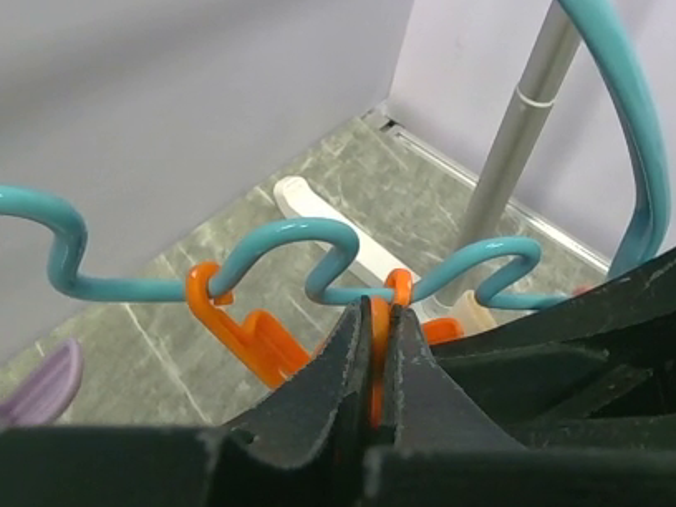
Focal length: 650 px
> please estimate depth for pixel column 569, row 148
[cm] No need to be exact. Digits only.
65
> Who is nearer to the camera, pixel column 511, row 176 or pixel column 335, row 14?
pixel column 511, row 176
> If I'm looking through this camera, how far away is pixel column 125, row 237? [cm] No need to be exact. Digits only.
51
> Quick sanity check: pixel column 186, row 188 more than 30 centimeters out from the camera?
yes
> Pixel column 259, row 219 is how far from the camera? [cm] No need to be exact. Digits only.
60
